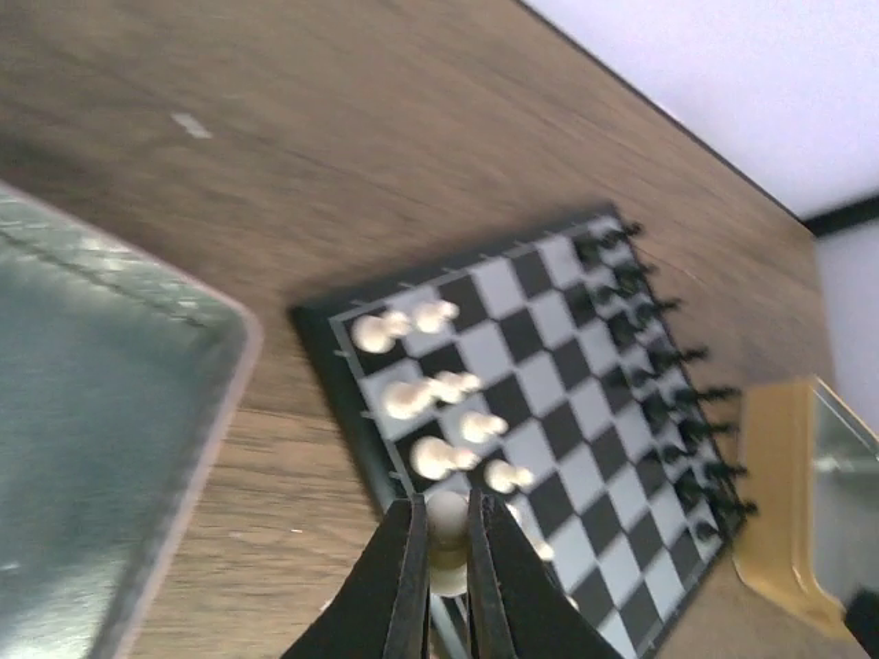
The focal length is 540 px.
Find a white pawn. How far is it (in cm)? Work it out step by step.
Location: (374, 332)
Endpoints: (378, 315), (385, 352)
Span in the image = √((385 − 378)² + (352 − 315)²) = 38 px
Real span ≈ 1.8 cm
Distance from the camera = focal length × real span / span in the image = 540 × 1.8 / 38 = 25.6 cm
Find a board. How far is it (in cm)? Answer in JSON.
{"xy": [554, 356], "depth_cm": 34.0}
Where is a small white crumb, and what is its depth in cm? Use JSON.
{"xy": [194, 126], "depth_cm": 25.6}
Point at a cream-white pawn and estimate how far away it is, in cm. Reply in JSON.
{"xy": [504, 477], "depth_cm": 28.5}
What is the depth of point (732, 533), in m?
0.414
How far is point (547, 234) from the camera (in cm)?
36.5
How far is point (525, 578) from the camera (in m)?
0.063
